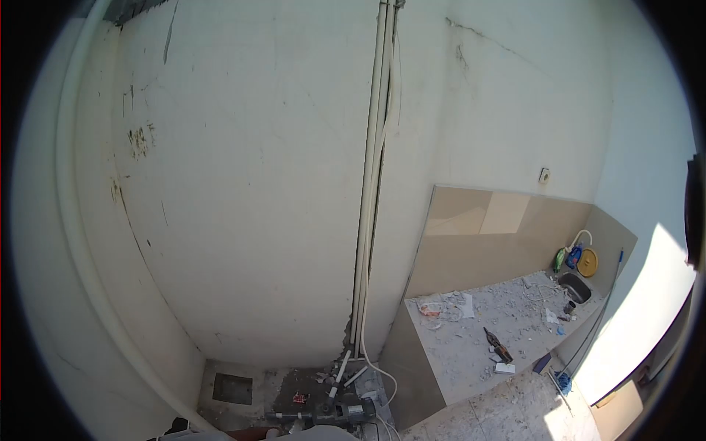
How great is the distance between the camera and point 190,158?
0.612m

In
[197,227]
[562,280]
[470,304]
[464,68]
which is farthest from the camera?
[562,280]

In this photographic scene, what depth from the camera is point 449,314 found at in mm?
939

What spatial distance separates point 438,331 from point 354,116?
0.926 m

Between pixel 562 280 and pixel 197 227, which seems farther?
pixel 562 280

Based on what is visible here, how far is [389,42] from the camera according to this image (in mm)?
559

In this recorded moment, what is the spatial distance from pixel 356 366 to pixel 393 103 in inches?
61.85

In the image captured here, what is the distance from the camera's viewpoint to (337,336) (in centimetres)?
115.7

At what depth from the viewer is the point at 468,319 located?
2.973ft

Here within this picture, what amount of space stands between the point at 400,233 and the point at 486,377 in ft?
2.396

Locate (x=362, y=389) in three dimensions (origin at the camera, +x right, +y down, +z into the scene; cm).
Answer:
(3.7, 118.9, 117.9)

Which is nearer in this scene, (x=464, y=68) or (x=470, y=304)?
(x=464, y=68)

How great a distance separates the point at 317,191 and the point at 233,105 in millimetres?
408

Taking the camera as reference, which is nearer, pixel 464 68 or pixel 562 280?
pixel 464 68

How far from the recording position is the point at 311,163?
2.327 feet

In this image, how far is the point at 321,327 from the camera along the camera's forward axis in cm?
111.0

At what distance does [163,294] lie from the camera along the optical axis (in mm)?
884

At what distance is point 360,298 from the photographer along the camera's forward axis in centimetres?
103.2

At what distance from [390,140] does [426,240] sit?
931 millimetres

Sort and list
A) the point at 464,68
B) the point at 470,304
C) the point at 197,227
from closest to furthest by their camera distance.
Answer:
the point at 464,68, the point at 197,227, the point at 470,304

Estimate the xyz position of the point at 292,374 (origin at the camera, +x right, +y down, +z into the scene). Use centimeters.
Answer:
(-45.6, 114.3, 125.5)

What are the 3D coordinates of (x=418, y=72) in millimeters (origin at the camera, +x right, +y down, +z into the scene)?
(198, -447, 602)

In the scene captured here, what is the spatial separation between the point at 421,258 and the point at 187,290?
141.0 cm
